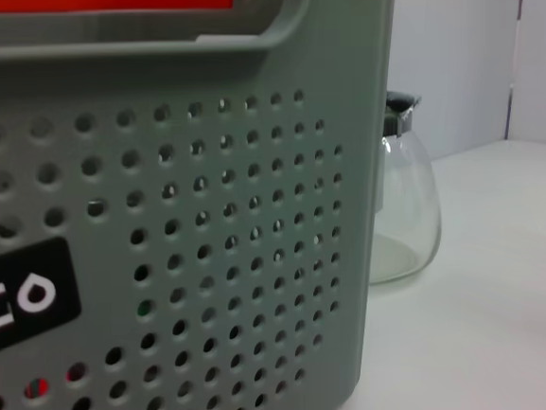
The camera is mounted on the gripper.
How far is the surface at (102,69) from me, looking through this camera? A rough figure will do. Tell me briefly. Roughly 0.13 meters from the viewpoint.
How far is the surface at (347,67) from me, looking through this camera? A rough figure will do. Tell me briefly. Roughly 0.20 meters from the viewpoint.
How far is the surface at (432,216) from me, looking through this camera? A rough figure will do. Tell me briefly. Roughly 0.39 meters from the viewpoint.
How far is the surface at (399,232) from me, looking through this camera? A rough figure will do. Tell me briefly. Roughly 0.37 meters from the viewpoint.
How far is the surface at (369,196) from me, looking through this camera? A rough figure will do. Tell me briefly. Roughly 0.22 meters from the viewpoint.
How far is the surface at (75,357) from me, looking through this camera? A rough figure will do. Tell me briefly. Roughly 0.14 meters from the viewpoint.
